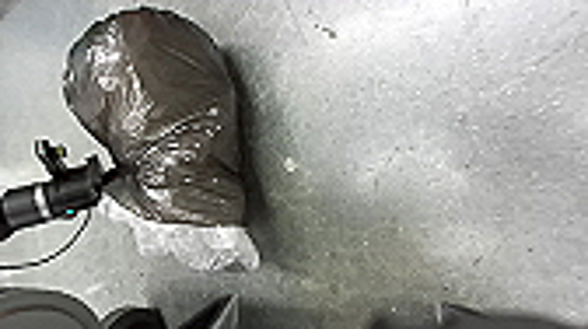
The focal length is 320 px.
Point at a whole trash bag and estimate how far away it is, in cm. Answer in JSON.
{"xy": [148, 89], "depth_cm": 35.8}
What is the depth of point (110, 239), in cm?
76.1
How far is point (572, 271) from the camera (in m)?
0.275
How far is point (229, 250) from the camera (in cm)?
41.8
